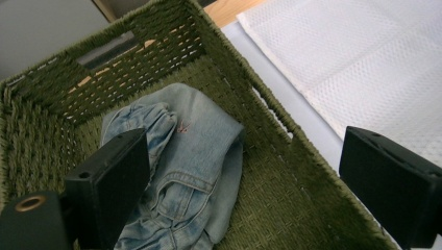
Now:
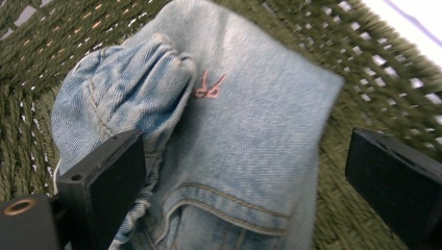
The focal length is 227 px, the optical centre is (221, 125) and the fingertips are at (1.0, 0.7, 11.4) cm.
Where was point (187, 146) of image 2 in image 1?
[171, 156]
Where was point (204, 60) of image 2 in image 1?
[182, 115]
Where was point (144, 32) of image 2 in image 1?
[153, 96]
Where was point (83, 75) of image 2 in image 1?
[122, 118]
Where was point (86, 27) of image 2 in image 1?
[115, 86]
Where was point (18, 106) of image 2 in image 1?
[66, 132]
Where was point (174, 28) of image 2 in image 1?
[169, 97]
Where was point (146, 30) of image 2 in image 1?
[154, 96]
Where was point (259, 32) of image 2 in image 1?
[209, 103]
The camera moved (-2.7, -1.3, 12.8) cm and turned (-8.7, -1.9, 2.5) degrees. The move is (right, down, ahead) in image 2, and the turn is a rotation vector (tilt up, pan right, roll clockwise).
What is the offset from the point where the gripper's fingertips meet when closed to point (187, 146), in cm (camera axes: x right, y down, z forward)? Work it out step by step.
In image 1: (171, 156)
Lens distortion: small, but there's too little parallax to triangulate reliably
Estimated depth ≈ 11.7 cm
Right of the camera = (x − centre x) × depth / focal length = (187 − 221) × 11.7 / 227 = -1.8 cm
Down from the camera = (y − centre y) × depth / focal length = (146 − 125) × 11.7 / 227 = 1.1 cm
From the fingertips = (right, down, depth) − fingertips = (-1.8, 1.1, 11.7) − (1.0, 0.7, 11.4) = (-2.8, 0.4, 0.3) cm
Between the fingers? maybe
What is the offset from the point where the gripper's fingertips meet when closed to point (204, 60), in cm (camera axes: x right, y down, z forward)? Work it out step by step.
In image 1: (182, 115)
Lens distortion: small
With the camera's turn undone = (182, 115) rotated by (8.7, 1.9, -2.5) degrees = (188, 82)
Parallax in y = 82 − 60 = 22 px
Pixels from centre = 82 − 125 = -43 px
Depth = (focal length × move down − pixels from centre × move ahead) / parallax = (227 × (-1.3) − (-43) × 12.8) / 22 = (-295.1 − (-550.4)) / 22 = 255.3 / 22 = 11.6 cm
Right of the camera = (x − centre x) × depth / focal length = (204 − 221) × 11.6 / 227 = -0.9 cm
Down from the camera = (y − centre y) × depth / focal length = (60 − 125) × 11.6 / 227 = -3.3 cm
From the fingertips = (right, down, depth) − fingertips = (-0.9, -3.3, 11.6) − (1.0, 0.7, 11.4) = (-1.9, -4.0, 0.2) cm
Between the fingers? no
